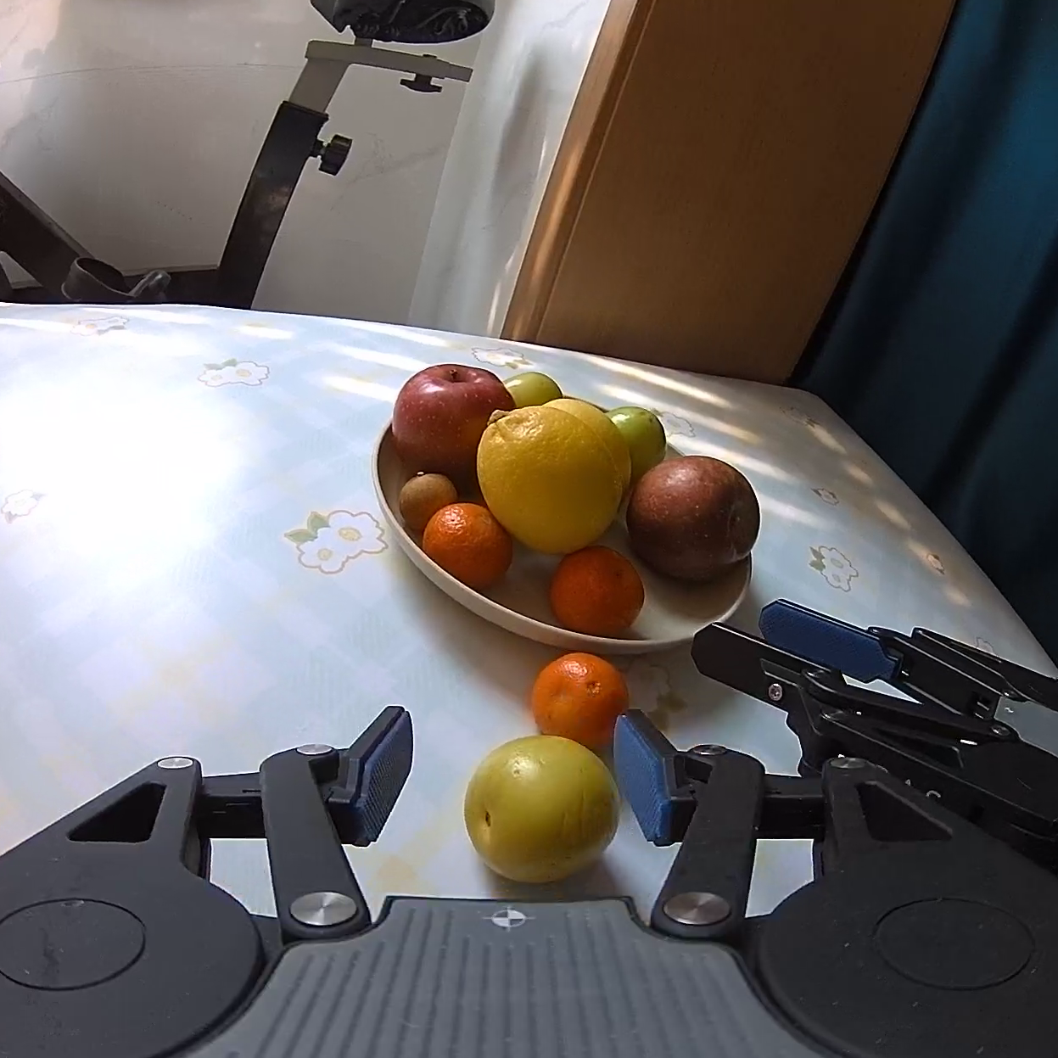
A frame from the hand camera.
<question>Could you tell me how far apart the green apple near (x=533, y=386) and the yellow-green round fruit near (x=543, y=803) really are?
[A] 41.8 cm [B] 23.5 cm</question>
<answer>B</answer>
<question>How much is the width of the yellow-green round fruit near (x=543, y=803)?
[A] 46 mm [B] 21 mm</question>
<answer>A</answer>
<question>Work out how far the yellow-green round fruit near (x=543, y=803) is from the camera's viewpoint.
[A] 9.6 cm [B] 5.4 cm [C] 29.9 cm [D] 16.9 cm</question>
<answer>D</answer>
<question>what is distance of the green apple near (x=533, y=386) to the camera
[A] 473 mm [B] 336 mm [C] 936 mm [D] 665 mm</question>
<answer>B</answer>
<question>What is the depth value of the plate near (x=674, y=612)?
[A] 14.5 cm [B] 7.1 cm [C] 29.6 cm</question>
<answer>C</answer>
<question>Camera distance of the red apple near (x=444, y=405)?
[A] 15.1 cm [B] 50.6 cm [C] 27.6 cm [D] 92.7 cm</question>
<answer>C</answer>
